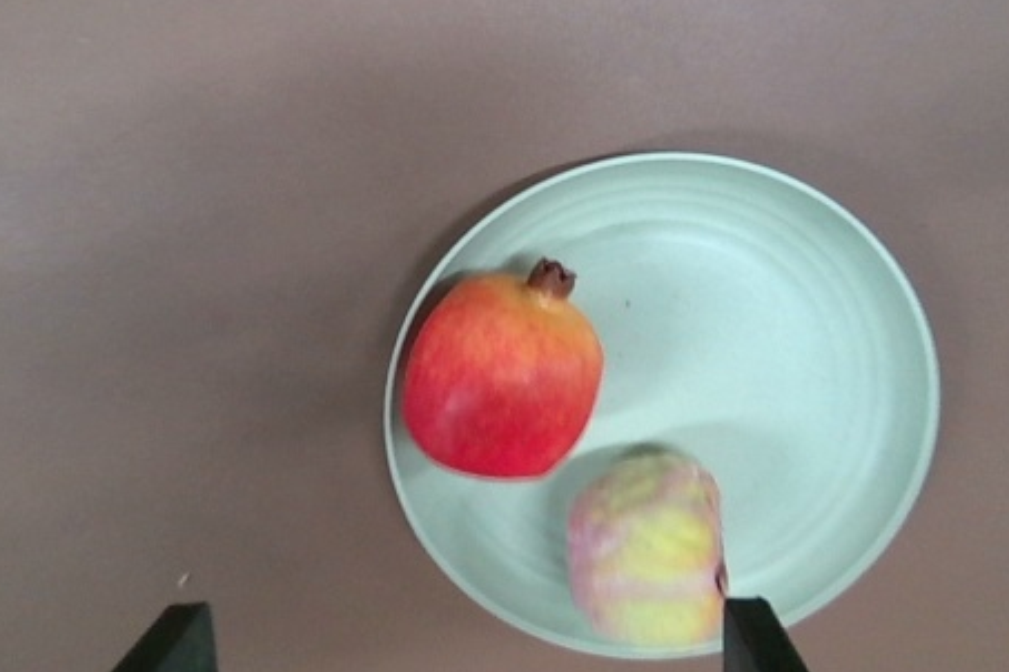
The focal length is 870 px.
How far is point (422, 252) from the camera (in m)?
0.355
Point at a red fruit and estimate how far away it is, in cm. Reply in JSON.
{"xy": [504, 363], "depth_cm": 29.8}
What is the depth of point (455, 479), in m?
0.377
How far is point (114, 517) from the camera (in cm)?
39.3
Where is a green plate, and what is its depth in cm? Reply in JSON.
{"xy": [767, 337], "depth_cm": 36.1}
